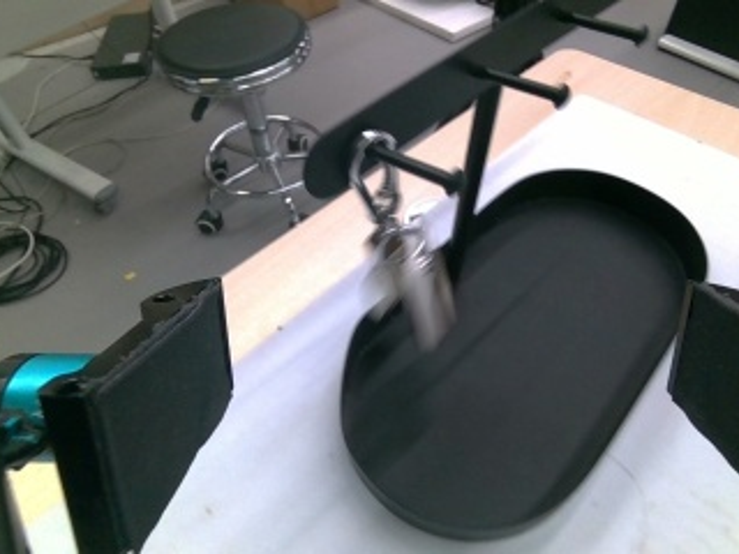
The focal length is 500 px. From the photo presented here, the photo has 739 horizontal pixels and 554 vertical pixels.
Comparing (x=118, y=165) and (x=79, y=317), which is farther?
(x=118, y=165)

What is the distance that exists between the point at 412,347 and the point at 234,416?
11.8cm

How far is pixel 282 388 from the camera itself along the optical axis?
1.047ft

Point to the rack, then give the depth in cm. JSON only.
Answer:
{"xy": [453, 79], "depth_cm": 19.5}

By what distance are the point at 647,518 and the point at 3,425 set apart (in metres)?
0.291

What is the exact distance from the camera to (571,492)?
24.8cm

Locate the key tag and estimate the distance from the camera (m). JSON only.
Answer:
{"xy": [414, 289], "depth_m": 0.228}

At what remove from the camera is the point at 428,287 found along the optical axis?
9.11 inches

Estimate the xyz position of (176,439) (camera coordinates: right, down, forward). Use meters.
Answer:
(-0.029, 0.025, 0.078)

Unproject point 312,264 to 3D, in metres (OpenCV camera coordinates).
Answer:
(-0.045, -0.010, 0.408)

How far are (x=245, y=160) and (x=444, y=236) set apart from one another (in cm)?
111.8

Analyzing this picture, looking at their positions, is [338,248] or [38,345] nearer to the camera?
[338,248]

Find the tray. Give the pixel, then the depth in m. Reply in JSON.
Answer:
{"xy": [555, 382], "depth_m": 0.307}

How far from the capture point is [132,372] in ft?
0.220

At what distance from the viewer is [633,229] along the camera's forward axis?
0.382 metres

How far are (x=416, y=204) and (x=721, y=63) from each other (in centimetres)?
183.3

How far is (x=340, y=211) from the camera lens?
1.465 ft

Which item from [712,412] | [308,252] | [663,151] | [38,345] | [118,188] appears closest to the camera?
[712,412]

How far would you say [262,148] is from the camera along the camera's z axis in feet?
4.146

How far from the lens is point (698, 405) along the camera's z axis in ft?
0.287
